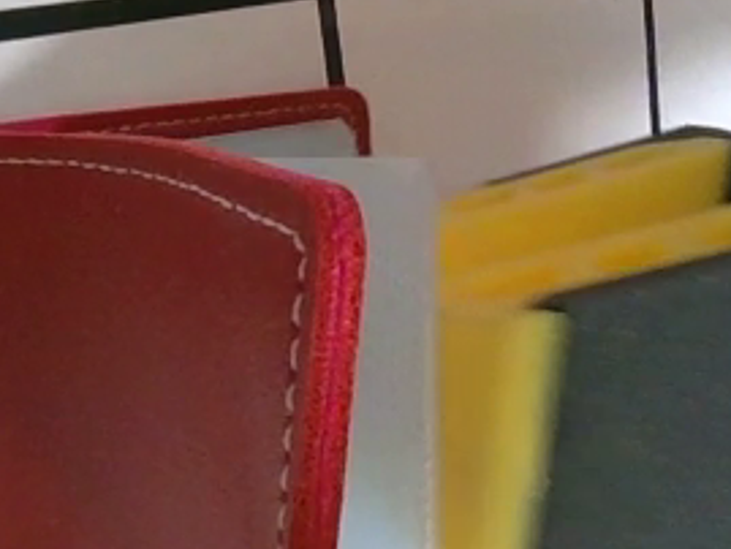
the point at (566, 292)/the point at (425, 82) closer to camera ... The point at (566, 292).
the point at (498, 390) to the point at (566, 292) straight line ... 1.2 cm.
the point at (191, 441) z-depth ... 9.4 cm.
measured distance the point at (169, 515) to the point at (80, 341) ... 2.2 cm.
distance camera to the point at (80, 341) ... 10.9 cm.
the point at (169, 515) depth from viewpoint ... 9.9 cm.
the point at (498, 390) depth value ... 10.8 cm.
straight-line distance the point at (675, 430) to the point at (191, 441) ... 4.6 cm.
